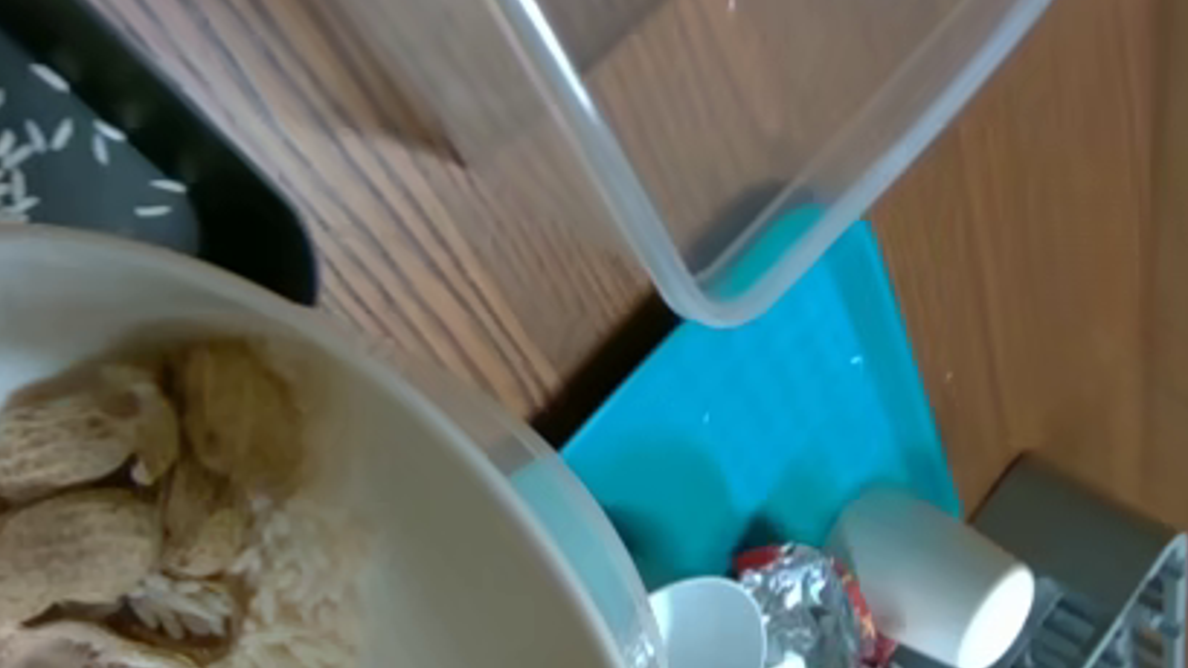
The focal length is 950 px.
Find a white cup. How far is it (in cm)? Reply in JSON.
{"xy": [948, 591], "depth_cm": 42.7}
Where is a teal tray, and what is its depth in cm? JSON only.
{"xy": [768, 419], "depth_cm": 39.2}
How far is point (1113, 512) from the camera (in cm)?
55.6
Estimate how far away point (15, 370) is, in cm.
11.0
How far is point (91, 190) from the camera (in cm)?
19.5
